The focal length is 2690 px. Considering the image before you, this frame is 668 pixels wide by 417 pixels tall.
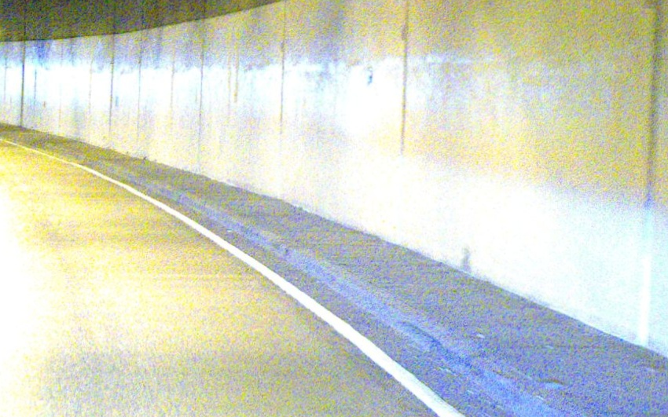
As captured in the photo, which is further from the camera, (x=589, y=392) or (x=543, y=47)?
(x=543, y=47)

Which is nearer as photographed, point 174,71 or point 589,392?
point 589,392

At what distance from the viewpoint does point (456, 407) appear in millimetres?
13515

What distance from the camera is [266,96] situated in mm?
40033

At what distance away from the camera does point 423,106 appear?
2552 cm

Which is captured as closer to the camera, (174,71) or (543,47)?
(543,47)

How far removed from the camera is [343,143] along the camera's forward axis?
31431 millimetres

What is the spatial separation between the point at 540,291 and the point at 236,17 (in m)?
25.3

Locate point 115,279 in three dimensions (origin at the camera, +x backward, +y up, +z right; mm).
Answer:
(-22266, -583, -1809)

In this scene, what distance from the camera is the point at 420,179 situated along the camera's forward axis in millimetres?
25841

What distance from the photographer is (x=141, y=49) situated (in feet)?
201

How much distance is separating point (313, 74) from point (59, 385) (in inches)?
810

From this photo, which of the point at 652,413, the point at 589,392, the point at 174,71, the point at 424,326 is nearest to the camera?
the point at 652,413

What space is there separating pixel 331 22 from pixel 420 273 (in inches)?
458

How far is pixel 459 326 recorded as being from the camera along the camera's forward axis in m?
17.0

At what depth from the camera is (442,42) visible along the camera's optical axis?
2462 centimetres

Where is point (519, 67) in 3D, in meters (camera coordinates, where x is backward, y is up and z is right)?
(-20.72, 1.07, 1.42)

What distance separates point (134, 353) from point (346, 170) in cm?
1542

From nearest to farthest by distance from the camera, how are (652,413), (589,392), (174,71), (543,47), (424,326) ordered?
(652,413) < (589,392) < (424,326) < (543,47) < (174,71)

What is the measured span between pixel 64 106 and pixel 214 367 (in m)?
61.0

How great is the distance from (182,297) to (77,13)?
2112 inches

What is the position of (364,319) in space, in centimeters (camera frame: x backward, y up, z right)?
(-1867, -76, 21)

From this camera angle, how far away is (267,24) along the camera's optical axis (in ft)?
131
